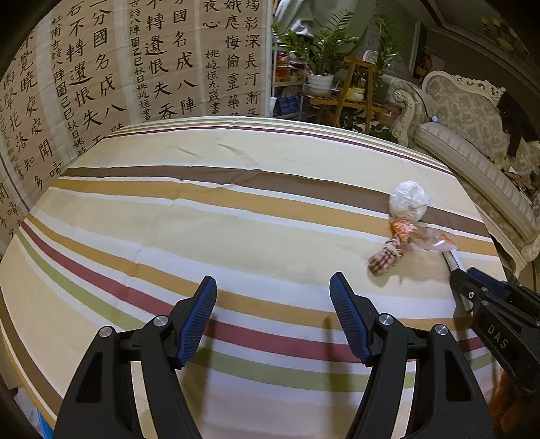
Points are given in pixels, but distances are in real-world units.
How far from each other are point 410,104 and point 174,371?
1688 millimetres

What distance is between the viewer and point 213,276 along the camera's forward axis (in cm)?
13.6

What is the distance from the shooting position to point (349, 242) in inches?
6.30

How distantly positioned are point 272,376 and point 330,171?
20.9 centimetres

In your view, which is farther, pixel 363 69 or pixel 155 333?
pixel 363 69

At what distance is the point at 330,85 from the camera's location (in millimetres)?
916

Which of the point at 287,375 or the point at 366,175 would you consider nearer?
the point at 287,375

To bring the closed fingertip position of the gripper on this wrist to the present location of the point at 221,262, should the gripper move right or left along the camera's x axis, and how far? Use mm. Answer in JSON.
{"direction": "left", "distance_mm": 36}

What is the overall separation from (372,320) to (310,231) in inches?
3.93

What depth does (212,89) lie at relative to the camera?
69.8cm

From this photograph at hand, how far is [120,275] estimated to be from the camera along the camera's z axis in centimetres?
12.8

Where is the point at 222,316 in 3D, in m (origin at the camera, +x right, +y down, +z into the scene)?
(-0.031, 0.056, 0.118)

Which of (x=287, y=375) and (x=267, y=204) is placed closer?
(x=287, y=375)

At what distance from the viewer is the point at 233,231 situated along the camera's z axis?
0.163 meters

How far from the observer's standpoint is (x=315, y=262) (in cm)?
14.7

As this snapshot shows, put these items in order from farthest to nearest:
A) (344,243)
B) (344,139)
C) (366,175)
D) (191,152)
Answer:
(344,139) → (191,152) → (366,175) → (344,243)

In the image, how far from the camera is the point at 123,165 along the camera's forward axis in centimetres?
23.7

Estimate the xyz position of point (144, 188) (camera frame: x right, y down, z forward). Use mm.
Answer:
(-144, -42, 198)

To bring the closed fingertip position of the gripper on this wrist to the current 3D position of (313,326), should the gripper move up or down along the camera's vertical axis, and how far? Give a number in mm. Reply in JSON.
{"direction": "down", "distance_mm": 27}

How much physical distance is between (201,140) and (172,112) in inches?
23.09

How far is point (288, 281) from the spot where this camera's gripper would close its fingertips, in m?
0.013

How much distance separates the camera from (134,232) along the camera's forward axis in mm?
157

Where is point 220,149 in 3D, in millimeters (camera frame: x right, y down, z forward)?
(-68, -100, 251)

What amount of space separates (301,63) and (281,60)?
17.4 cm

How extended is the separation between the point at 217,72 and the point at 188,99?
0.542 ft

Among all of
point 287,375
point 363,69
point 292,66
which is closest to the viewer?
point 287,375

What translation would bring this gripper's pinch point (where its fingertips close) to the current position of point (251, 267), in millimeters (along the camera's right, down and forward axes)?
(-14, -6, 12)
